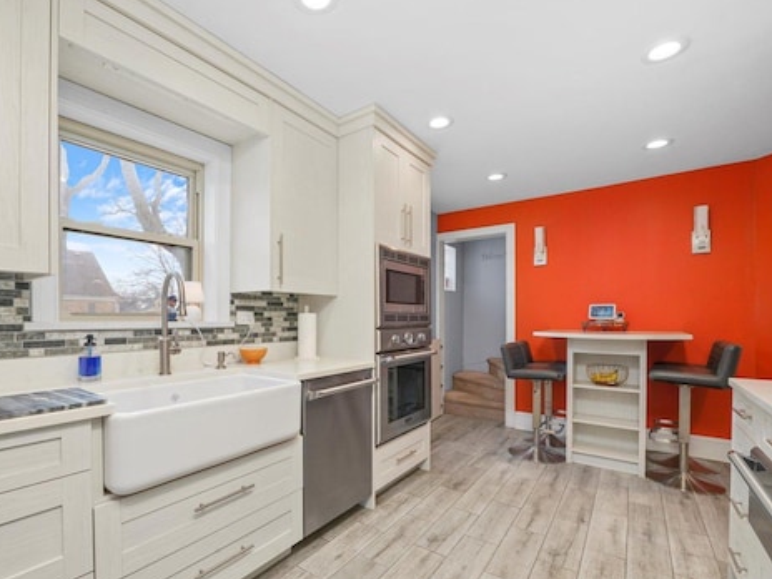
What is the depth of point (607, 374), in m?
3.029
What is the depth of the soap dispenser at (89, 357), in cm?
161.0
